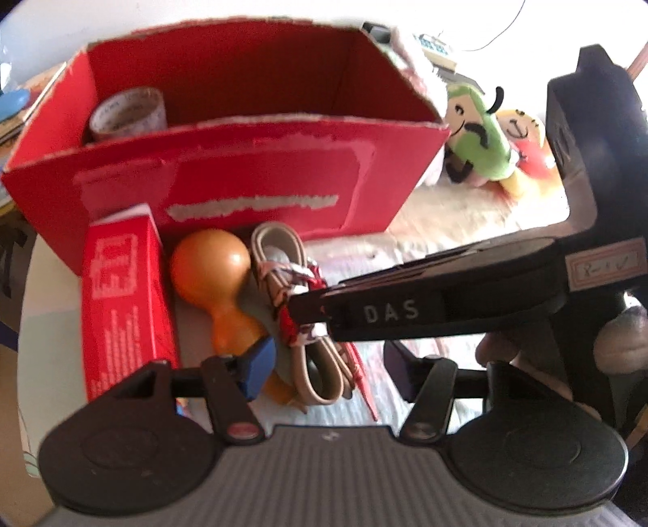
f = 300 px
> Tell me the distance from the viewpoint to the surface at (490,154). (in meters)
About 0.288m
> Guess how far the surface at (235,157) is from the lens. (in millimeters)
About 152mm
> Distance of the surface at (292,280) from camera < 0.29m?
Yes
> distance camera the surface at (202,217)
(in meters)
About 0.187m
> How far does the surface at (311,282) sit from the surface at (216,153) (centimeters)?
About 10.7cm
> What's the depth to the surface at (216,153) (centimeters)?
About 14.4cm
